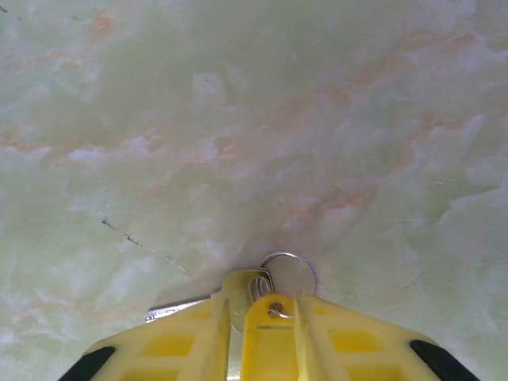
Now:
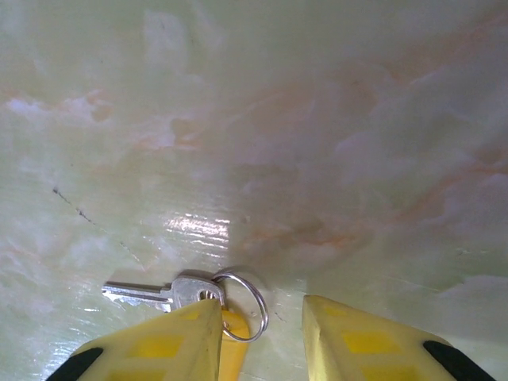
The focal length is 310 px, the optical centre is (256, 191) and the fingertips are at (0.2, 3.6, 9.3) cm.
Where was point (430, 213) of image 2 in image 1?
[409, 162]
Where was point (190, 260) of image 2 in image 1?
[237, 254]
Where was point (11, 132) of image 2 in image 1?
[67, 178]
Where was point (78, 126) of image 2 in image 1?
[134, 159]
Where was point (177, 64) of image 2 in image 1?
[217, 101]
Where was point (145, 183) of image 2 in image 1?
[193, 193]
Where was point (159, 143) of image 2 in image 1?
[205, 157]
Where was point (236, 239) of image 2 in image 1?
[276, 221]
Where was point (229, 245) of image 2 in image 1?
[271, 229]
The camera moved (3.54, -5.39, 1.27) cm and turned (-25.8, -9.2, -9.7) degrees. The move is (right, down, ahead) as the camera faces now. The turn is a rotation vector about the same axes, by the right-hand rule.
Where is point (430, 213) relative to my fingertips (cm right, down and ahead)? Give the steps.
Match in image 1: (409, 162)
Lens distortion: small
With the camera's turn undone = (409, 162) rotated by (25.8, 9.2, 9.7) degrees = (524, 33)
Disparity in y = 33 - 213 = -180 px
Pixels from centre = 33 - 191 = -158 px
Depth = (focal length × move down - pixels from centre × move ahead) / disparity = (310 × (-5.39) - (-158) × 1.27) / (-180) = (-1670.9 - (-200.66)) / (-180) = -1470.24 / (-180) = 8.2 cm
Right of the camera = (x - centre x) × depth / focal length = (430 - 256) × 8.2 / 310 = 4.6 cm
Down from the camera = (y - centre y) × depth / focal length = (213 - 191) × 8.2 / 310 = 0.6 cm
From the fingertips = (right, down, depth) - fingertips = (4.6, 0.6, 8.2) - (0.2, 3.6, 9.3) = (4.4, -3.0, -1.1) cm
If I closed now, would that point be between the fingertips? no
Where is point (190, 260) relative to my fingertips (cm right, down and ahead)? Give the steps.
Match in image 1: (237, 254)
Lens distortion: small
With the camera's turn undone = (237, 254) rotated by (25.8, 9.2, 9.7) degrees = (289, 112)
Disparity in y = 112 - 260 = -148 px
Pixels from centre = 112 - 191 = -79 px
Depth = (focal length × move down - pixels from centre × move ahead) / disparity = (310 × (-5.39) - (-79) × 1.27) / (-148) = (-1670.9 - (-100.33)) / (-148) = -1570.57 / (-148) = 10.6 cm
Right of the camera = (x - centre x) × depth / focal length = (190 - 256) × 10.6 / 310 = -2.3 cm
Down from the camera = (y - centre y) × depth / focal length = (260 - 191) × 10.6 / 310 = 2.4 cm
From the fingertips = (right, down, depth) - fingertips = (-2.3, 2.4, 10.6) - (0.2, 3.6, 9.3) = (-2.5, -1.2, 1.3) cm
If I closed now, would that point be between the fingertips? no
